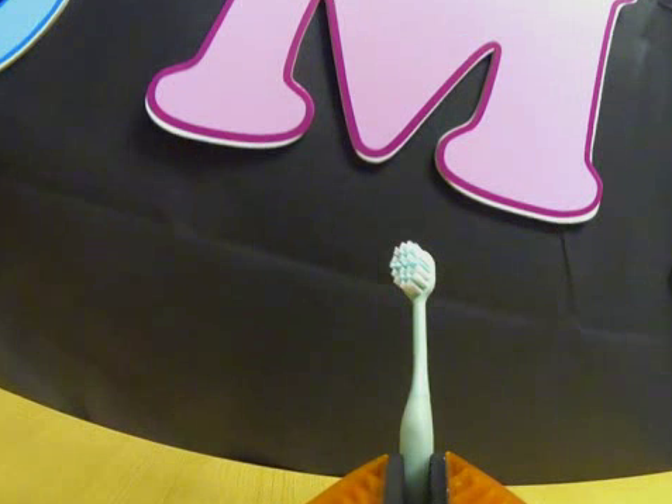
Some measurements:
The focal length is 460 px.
1. From where this photo was taken, how far away is the surface at [228, 187]?
319 mm, roughly.
2. Distance from the surface at [489, 133] to the surface at [390, 199]?
Somewhere around 96 mm.
3. Is the surface at [130, 407] in excess of 160 mm from the lens? Write 1 for yes and 0 for no.
1
4. What distance is the surface at [489, 133] from the camera at?
Estimated at 318 mm.
5. In this image, is the surface at [390, 199] over 100 mm away from the camera? Write 1 for yes and 0 for no.
1
6. Estimate the distance that separates the surface at [306, 62] and the surface at [228, 187].
Just about 116 mm.
7. What is the distance between the camera and the surface at [79, 45]?
Looks like 277 mm.
8. Calculate the distance from the surface at [79, 45] to the surface at [71, 477].
Just about 385 mm.
